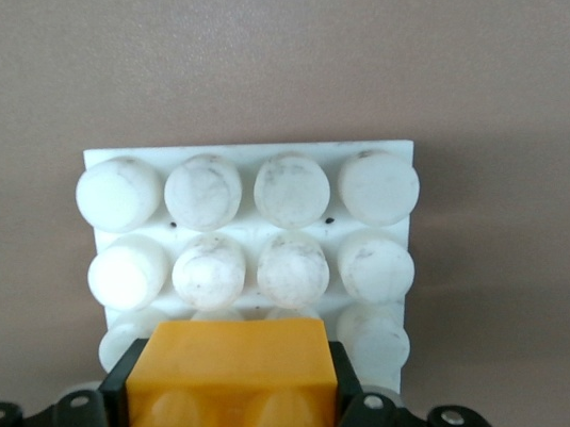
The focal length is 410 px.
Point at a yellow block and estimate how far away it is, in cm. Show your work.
Position in the image: (247, 387)
Opposite edges: (127, 386), (336, 386)
Apparent size = 336 - 127 = 209 px
Real size ≈ 6.1 cm
Depth = focal length * real size / apparent size = 410 * 6.1 / 209 = 12.0 cm
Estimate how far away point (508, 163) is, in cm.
16.7
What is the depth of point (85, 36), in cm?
15.7
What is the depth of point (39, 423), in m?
0.11
